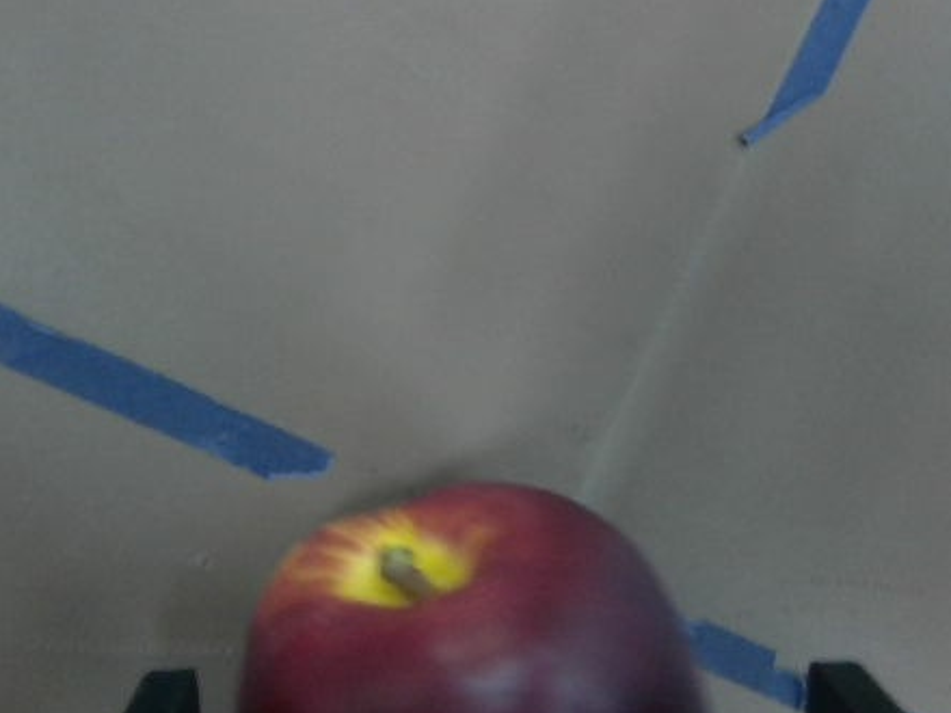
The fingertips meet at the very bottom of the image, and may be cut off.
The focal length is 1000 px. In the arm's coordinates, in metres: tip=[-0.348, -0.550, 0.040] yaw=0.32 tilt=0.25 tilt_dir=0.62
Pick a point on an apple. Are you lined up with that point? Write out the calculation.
Apple: at (478, 692)
Where the gripper would land: (485, 673)
Gap right in the picture ≈ -0.002 m
Gap up in the picture ≈ -0.003 m
Picture right, in the arm's axes = (cos(yaw), sin(yaw)) = (cos(0.32), sin(0.32)) = (0.949, 0.315)
Picture up, in the arm's axes = (-sin(yaw), cos(yaw)) = (-0.315, 0.949)
Move = gap right × picture right + gap up × picture up = -0.002 × (0.949, 0.315) + (-0.003) × (-0.315, 0.949) = (-0.001, -0.003) m
Target = tip + move = (-0.348, -0.550) + (-0.001, -0.003) = (-0.349, -0.553) m
Length of the move = √((-0.001)² + (-0.003)²) = 0.003 m
Lined up (within 0.02 m)? 0.003 < 0.02, so yes
